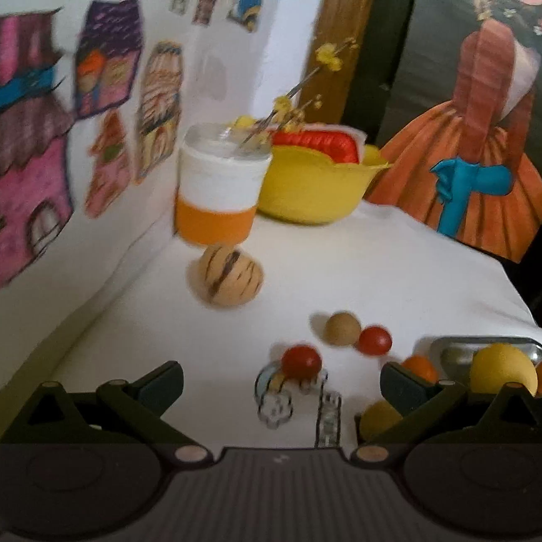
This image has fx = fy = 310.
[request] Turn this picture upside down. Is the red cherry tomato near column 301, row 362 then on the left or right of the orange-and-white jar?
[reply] left
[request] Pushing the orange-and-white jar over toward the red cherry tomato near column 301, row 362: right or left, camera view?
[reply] right
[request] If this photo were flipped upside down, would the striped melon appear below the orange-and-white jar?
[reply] no
